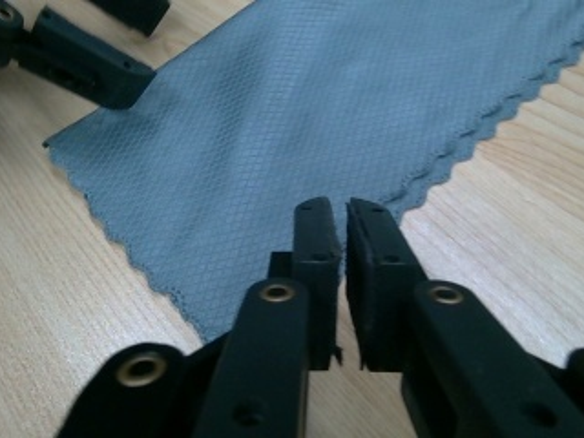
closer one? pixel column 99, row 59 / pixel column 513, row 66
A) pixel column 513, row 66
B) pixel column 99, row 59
B
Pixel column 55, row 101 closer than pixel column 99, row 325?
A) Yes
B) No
B
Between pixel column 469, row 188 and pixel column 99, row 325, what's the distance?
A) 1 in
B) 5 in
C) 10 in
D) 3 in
B
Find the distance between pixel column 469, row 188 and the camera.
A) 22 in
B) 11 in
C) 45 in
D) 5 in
D
